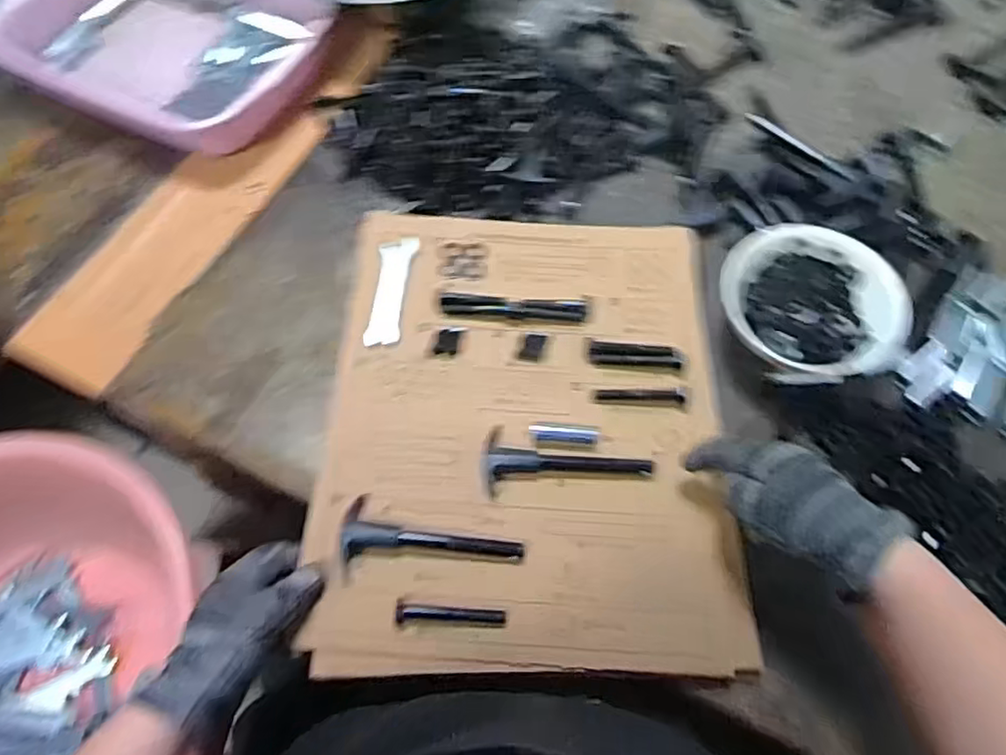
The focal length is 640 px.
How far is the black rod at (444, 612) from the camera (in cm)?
43.7
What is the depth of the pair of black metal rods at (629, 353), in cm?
53.2
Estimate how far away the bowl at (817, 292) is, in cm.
53.5
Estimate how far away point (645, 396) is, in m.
0.52
